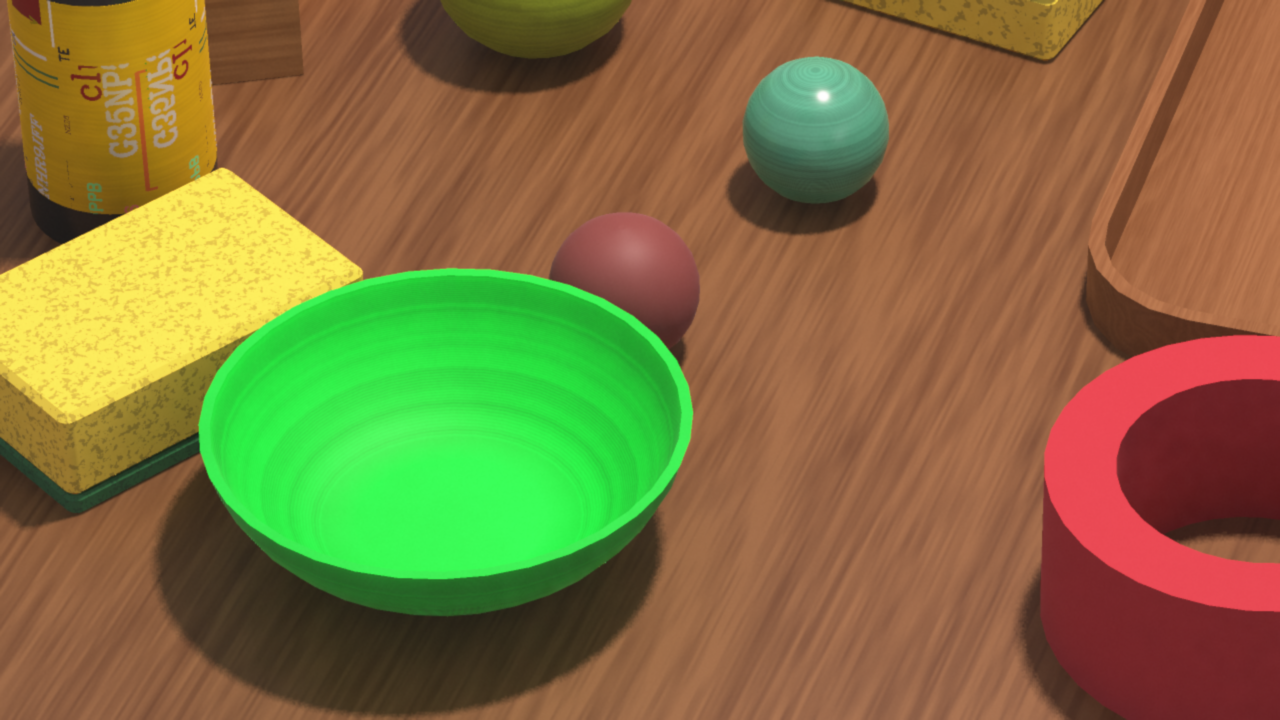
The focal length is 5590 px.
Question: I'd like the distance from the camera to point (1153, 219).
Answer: 1.62 m

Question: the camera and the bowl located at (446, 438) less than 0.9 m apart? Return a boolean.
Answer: false

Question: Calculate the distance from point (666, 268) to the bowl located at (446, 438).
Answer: 0.08 m

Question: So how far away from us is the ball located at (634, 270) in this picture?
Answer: 1.55 m

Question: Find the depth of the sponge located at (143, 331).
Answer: 1.54 m

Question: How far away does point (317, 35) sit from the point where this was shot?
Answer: 1.71 m

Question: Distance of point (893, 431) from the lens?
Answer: 1.55 m

